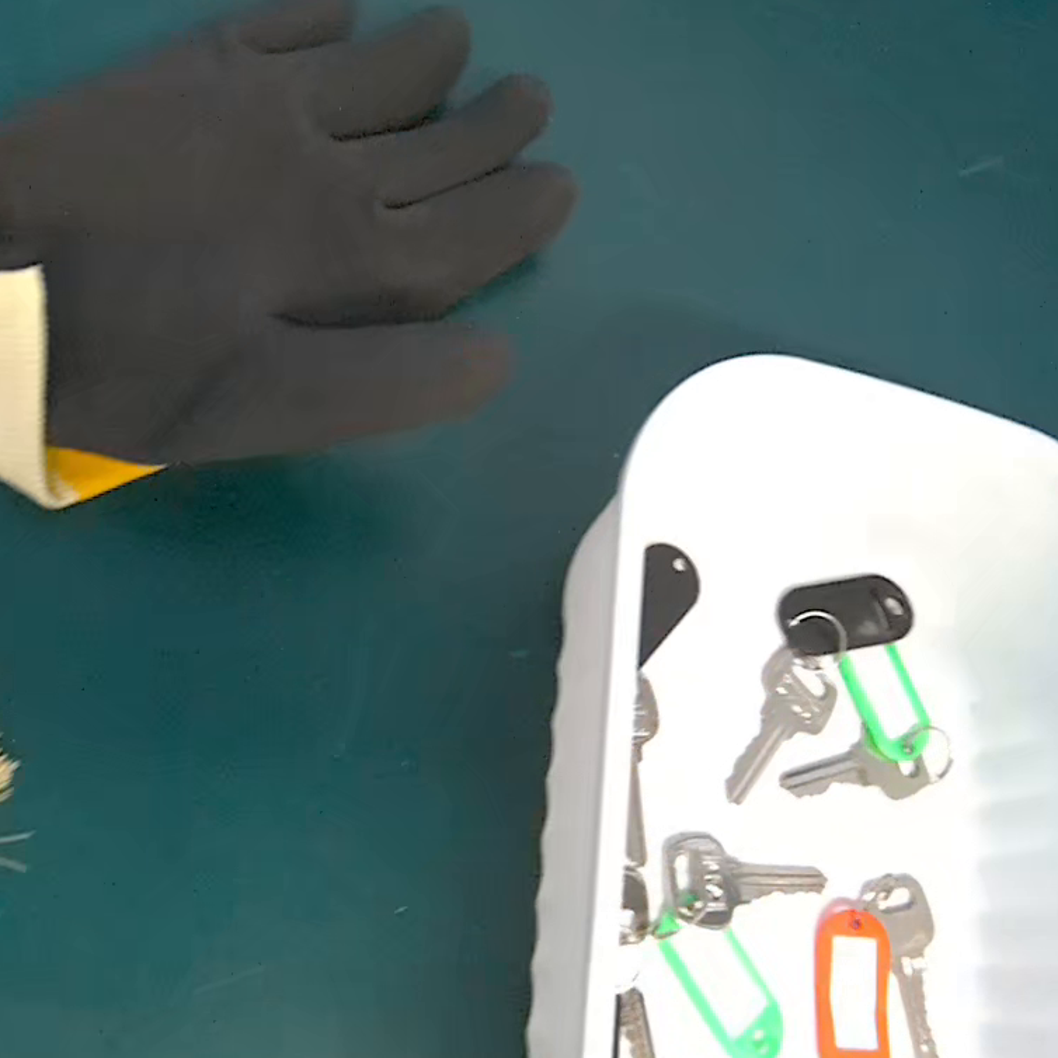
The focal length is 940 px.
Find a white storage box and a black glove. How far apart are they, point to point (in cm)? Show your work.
White storage box: pixel (804, 472), depth ≈ 25.6 cm
Black glove: pixel (253, 209), depth ≈ 24.5 cm
Gap in the image plane ≈ 16.0 cm
Depth gap = 25.6 - 24.5 = 1.1 cm
Straight-line distance = √(gap in the image plane² + depth gap²) = √(16.0² + 1.1²) = 16.0 cm
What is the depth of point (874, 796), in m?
0.280
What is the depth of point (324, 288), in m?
0.250
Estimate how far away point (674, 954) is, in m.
0.256
